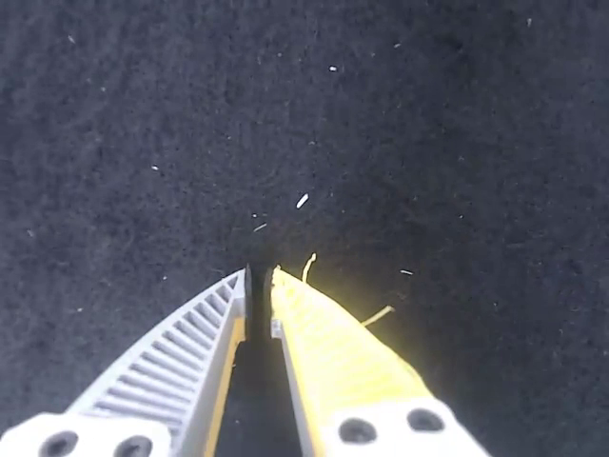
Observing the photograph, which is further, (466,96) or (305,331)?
(466,96)

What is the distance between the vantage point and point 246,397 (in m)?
0.141

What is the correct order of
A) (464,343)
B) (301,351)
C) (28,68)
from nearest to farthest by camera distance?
(301,351) → (28,68) → (464,343)

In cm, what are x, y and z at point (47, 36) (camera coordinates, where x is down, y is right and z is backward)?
(-5.3, -7.1, -12.4)

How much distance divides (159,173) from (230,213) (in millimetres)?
24

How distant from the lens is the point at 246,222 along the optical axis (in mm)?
136

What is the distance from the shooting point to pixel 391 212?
143 millimetres

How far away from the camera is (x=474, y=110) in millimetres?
144

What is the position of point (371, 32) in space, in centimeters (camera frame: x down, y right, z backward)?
(-6.0, 2.5, -13.8)

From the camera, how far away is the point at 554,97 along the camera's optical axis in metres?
0.147

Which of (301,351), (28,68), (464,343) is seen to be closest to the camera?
(301,351)

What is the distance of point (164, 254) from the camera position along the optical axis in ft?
0.438

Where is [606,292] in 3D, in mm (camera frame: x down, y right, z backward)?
(25, 113, -156)

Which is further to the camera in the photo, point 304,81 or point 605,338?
point 605,338

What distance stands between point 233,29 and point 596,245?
144 millimetres

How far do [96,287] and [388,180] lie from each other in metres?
0.097

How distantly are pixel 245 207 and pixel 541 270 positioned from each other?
0.346 ft

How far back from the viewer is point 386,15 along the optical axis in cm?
13.8

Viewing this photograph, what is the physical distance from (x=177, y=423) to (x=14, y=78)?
107mm

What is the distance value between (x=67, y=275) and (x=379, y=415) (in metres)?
0.101

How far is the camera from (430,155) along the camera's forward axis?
0.468ft

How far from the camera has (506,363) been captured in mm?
153

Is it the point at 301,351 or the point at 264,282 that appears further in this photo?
the point at 264,282
